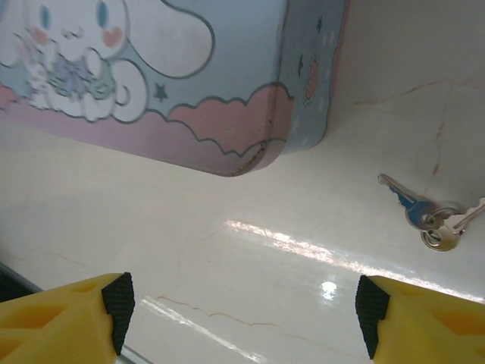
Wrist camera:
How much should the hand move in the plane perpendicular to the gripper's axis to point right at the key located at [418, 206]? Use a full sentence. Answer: Getting the TCP in line with the key located at [418, 206] takes 76 mm to the right and 5 mm up.
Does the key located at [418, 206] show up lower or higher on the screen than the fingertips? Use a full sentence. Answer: The key located at [418, 206] is higher in the picture.
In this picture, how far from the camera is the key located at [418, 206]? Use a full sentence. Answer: The key located at [418, 206] is at a depth of 129 mm.
